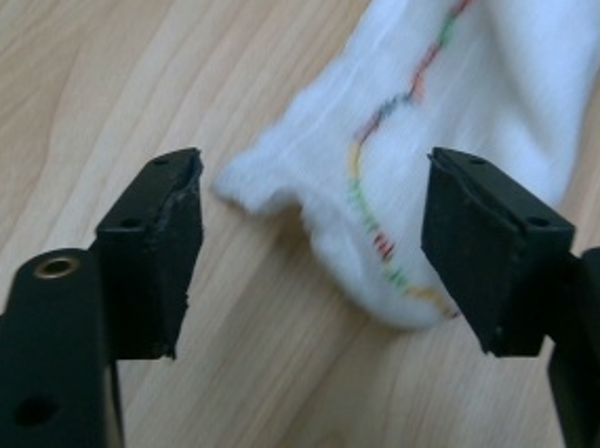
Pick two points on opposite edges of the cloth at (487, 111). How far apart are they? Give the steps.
Physical size ≈ 8.3 cm
Edges: (368, 10), (567, 179)
Size in the image = √((567 - 368)² + (179 - 10)²) = 261 px
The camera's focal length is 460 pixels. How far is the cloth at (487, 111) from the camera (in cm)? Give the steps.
Distance from the camera = focal length · physical size / size in the image = 460 · 8.3 / 261 = 14.6 cm
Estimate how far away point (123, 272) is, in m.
0.074
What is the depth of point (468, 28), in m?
0.150
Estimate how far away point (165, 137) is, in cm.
14.6
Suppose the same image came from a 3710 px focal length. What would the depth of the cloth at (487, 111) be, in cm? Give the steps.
Distance from the camera = focal length · physical size / size in the image = 3710 · 8.3 / 261 = 118.0 cm
